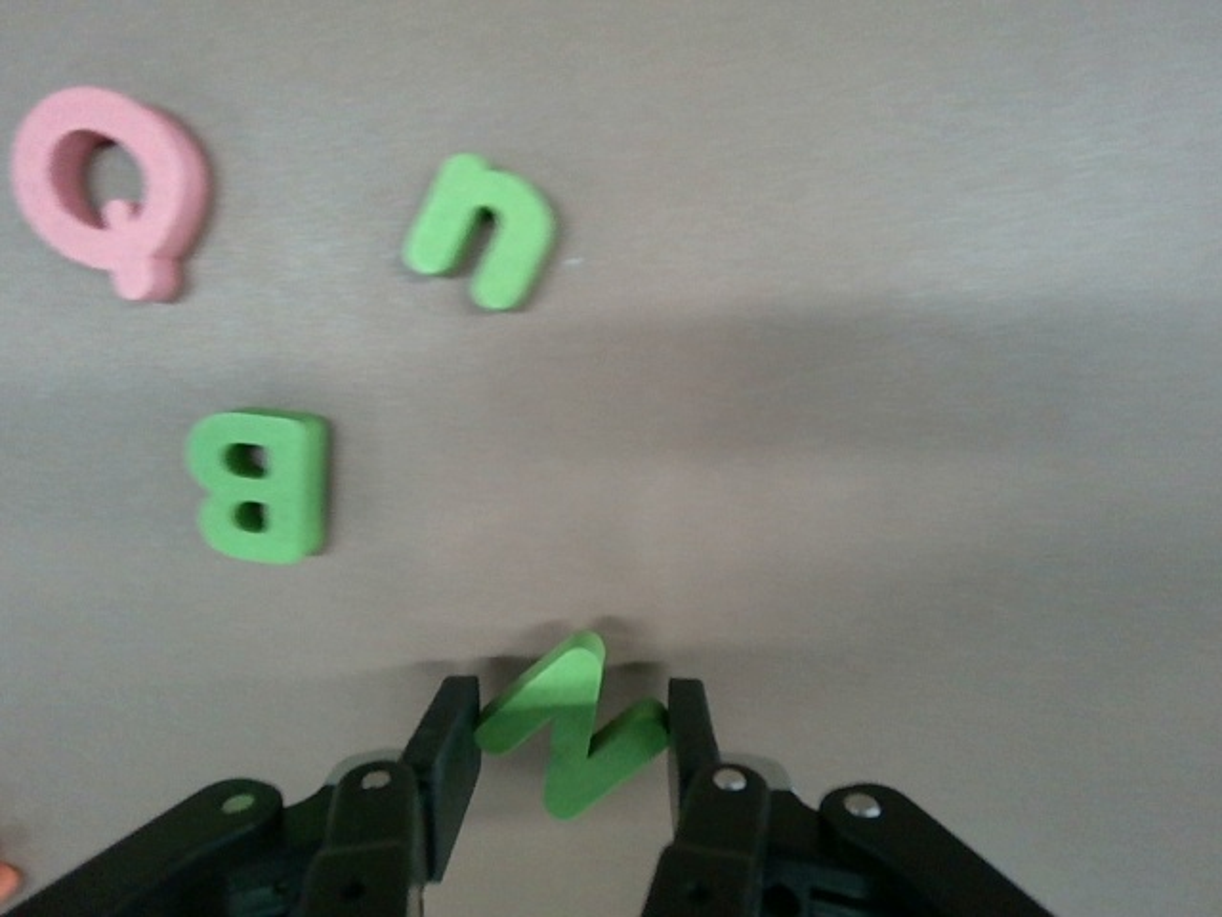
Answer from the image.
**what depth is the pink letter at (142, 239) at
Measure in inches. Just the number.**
5.6

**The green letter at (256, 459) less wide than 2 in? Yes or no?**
Yes.

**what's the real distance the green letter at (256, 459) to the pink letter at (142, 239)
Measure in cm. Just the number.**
4.8

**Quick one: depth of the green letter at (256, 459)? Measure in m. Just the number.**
0.157

